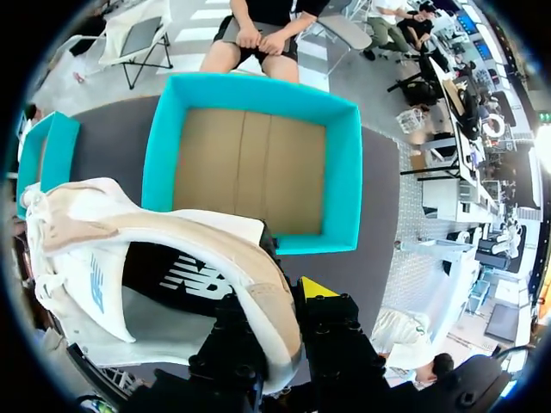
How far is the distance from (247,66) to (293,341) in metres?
1.54

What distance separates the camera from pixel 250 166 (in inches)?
15.29

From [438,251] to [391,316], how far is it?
0.72 metres

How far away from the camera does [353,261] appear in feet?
1.64

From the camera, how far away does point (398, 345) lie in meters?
0.68

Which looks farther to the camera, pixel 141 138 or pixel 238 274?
pixel 141 138

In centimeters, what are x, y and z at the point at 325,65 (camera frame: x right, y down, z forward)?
(35.3, -136.7, 126.4)

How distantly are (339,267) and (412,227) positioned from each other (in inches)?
69.87

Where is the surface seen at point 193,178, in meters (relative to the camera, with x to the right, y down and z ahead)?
(-0.206, -0.072, 0.351)

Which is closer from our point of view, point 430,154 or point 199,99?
point 199,99

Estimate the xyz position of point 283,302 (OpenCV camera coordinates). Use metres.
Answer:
(-0.002, 0.038, 0.069)

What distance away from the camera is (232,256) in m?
0.07

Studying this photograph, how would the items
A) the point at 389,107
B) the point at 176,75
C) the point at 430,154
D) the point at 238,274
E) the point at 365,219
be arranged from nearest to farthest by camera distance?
the point at 238,274, the point at 176,75, the point at 365,219, the point at 430,154, the point at 389,107

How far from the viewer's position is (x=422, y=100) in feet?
4.74

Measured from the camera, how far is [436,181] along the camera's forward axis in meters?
1.50

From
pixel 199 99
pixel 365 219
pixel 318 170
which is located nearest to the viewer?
pixel 199 99

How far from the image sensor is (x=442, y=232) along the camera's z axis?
6.660ft

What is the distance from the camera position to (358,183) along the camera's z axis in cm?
32.2

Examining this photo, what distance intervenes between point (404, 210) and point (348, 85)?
138.5cm

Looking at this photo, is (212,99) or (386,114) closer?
(212,99)

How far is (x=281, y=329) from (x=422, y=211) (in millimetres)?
2357

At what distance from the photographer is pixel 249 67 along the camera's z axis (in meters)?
1.03

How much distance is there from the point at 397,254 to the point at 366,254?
1.49m
